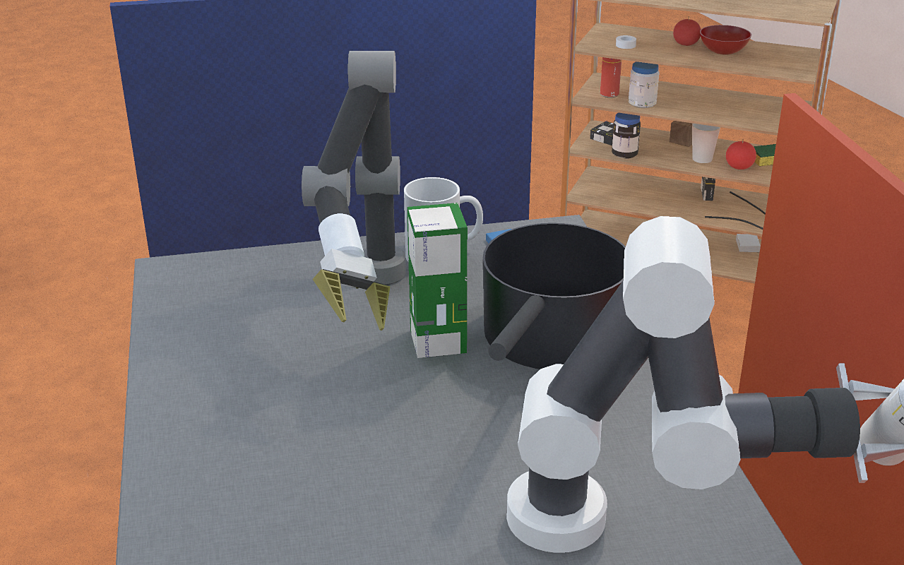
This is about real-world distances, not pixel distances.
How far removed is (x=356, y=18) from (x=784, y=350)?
0.931 meters

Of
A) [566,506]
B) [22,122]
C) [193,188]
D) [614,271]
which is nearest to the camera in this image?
[566,506]

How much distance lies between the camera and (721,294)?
3.212 m

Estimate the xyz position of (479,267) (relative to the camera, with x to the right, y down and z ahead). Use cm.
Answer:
(4.2, -2.3, 176.1)

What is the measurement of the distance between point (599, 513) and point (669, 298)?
0.965ft

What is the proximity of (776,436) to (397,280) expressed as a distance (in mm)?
728

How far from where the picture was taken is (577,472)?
46.82 inches

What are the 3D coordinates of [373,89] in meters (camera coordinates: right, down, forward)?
(-0.103, -0.256, 1.542)

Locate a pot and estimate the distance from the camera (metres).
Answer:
(549, 273), 1.675 metres

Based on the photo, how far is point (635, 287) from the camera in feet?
3.503

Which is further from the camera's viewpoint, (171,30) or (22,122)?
(22,122)

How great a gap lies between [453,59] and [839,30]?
113.17 inches

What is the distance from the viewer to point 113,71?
15.416 feet

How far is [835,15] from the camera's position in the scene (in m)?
3.067

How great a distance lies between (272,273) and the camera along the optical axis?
1747mm

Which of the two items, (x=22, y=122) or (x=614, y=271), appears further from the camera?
(x=22, y=122)

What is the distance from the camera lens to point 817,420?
112.8 centimetres

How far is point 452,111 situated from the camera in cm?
214.7
